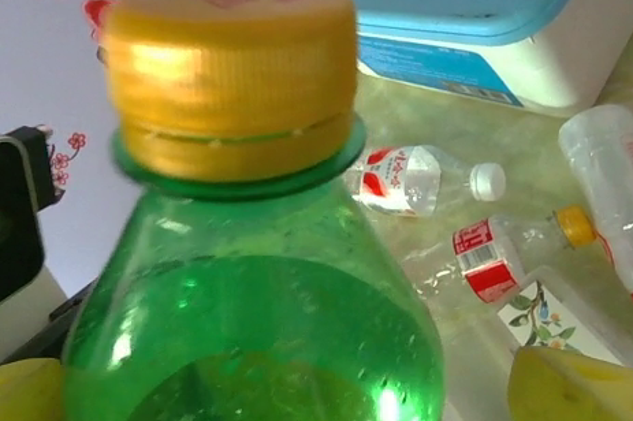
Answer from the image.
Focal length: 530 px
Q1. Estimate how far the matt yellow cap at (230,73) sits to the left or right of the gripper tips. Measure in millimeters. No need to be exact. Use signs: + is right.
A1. -7

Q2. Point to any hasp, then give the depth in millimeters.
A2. not visible

